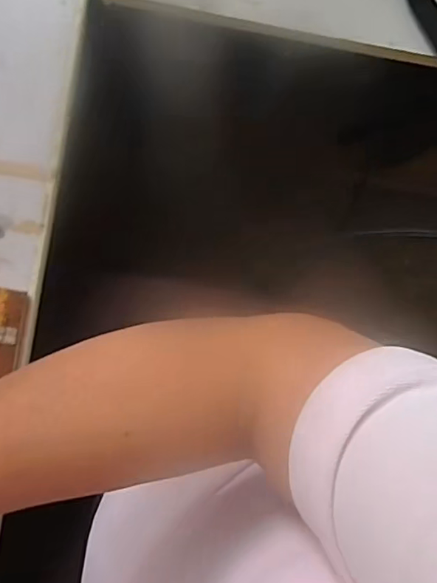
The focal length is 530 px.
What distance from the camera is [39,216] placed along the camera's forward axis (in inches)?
14.48

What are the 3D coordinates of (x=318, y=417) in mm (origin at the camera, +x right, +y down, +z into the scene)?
(34, 41, 182)

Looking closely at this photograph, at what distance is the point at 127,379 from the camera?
20.5 cm

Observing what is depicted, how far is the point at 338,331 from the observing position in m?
0.223

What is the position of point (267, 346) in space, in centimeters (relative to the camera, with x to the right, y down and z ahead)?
(2.0, 2.1, 21.5)

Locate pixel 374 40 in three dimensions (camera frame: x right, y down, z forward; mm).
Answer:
(117, -190, 380)

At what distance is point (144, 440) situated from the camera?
205 millimetres

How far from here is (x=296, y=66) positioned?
779mm

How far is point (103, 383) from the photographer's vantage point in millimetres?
204

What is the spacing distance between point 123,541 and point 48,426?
0.178 metres

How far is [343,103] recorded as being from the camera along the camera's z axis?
2.644 ft

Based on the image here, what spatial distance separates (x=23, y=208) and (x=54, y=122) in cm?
6.5

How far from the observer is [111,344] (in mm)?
216

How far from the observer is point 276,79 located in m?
0.788
